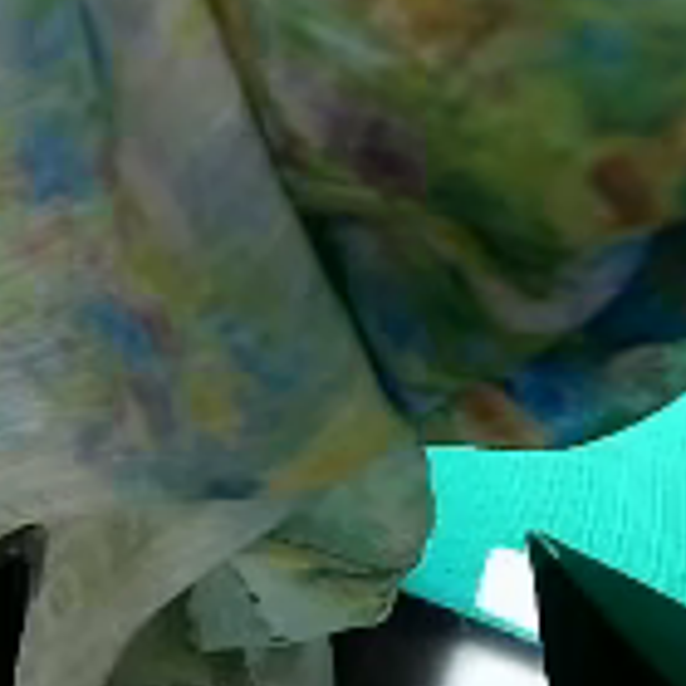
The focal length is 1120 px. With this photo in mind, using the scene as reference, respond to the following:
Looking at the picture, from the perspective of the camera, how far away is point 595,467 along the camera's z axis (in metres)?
0.183

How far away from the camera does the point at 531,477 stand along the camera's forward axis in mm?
187

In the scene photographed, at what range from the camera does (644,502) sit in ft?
0.594

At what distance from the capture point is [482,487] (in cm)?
19.1
